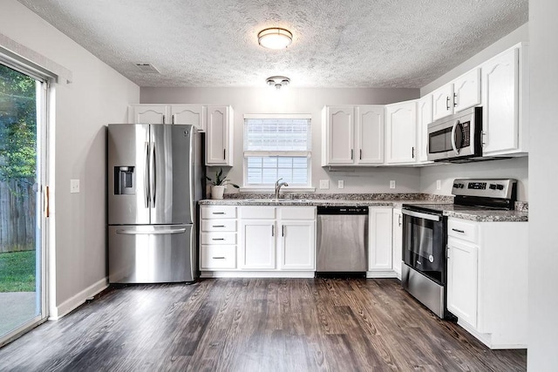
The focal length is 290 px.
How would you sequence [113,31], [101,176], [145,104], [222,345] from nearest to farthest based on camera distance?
[222,345]
[113,31]
[101,176]
[145,104]

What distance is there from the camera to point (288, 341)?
207cm

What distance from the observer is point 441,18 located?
2.32 metres

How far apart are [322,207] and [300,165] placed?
88 centimetres

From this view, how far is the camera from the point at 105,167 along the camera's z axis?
3240mm

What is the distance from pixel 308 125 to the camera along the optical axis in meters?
4.11

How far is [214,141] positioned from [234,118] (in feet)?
1.71

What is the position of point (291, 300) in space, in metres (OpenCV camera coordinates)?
(0.12, 1.11, 2.84)

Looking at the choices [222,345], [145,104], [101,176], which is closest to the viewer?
[222,345]

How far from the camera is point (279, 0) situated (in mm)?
2078

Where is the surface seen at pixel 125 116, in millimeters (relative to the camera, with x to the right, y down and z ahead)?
(-1943, -886, 3713)

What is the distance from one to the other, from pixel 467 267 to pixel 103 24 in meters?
3.46

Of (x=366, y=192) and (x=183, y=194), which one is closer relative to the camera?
(x=183, y=194)

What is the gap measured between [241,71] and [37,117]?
6.68ft

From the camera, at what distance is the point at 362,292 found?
3053 mm

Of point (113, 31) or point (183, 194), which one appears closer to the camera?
point (113, 31)

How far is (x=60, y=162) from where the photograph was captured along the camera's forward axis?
8.34ft

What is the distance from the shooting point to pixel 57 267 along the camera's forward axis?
8.20 ft

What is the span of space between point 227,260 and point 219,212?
0.58 meters

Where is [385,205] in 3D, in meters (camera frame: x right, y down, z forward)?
(1.27, 0.23, 3.47)

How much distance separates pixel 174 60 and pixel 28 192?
1.85 m

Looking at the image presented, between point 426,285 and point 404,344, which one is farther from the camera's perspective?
point 426,285

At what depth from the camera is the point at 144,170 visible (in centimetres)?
322
